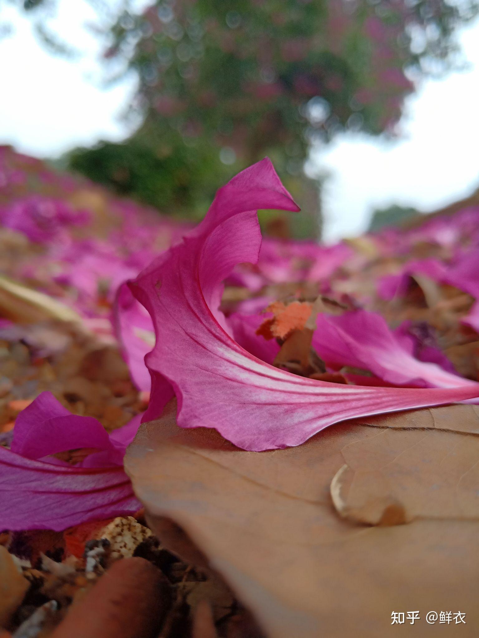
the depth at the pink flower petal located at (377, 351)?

172 mm

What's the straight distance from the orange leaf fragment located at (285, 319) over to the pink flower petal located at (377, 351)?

27 mm

